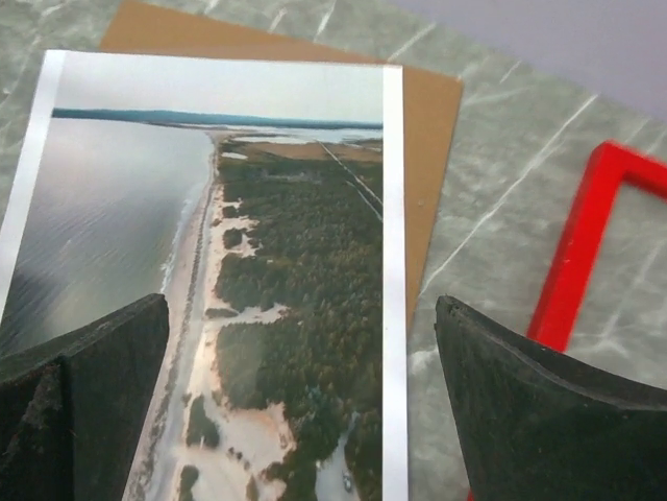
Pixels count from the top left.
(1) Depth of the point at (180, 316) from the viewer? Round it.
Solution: about 31 cm
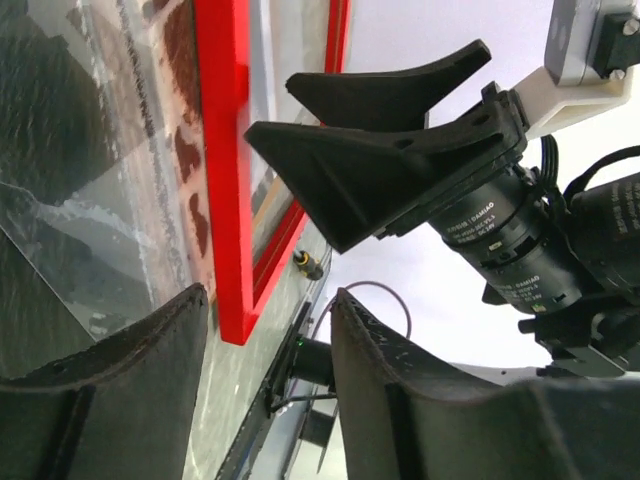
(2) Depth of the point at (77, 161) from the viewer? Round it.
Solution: about 15 cm
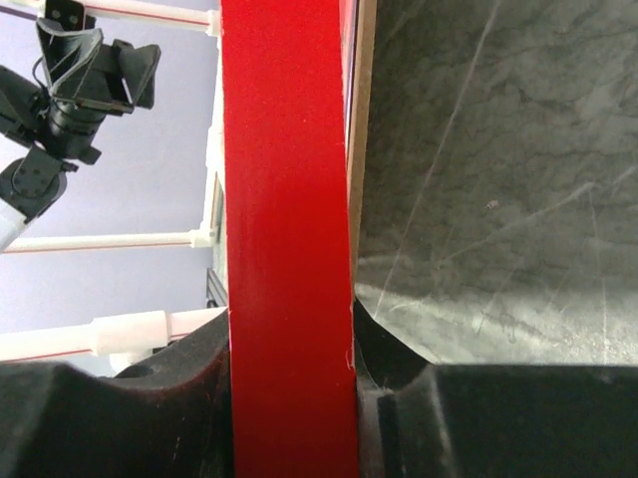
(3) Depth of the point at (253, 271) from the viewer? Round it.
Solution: about 8 cm
